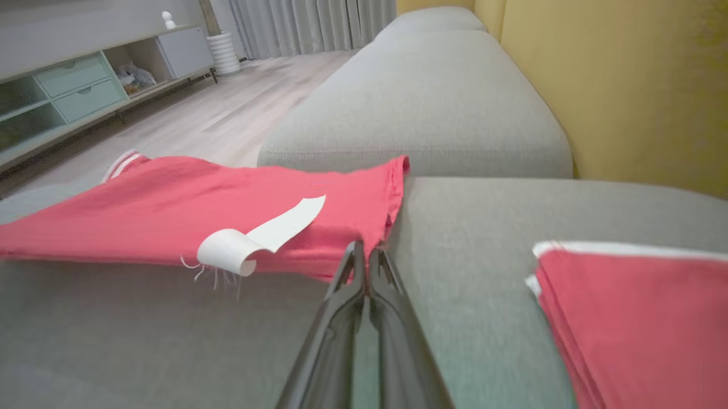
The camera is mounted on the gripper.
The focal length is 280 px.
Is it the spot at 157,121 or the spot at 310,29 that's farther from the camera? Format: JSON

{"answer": "spot at 310,29"}

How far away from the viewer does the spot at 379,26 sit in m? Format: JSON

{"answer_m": 2.97}

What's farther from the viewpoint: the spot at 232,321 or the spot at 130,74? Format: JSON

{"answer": "spot at 130,74"}

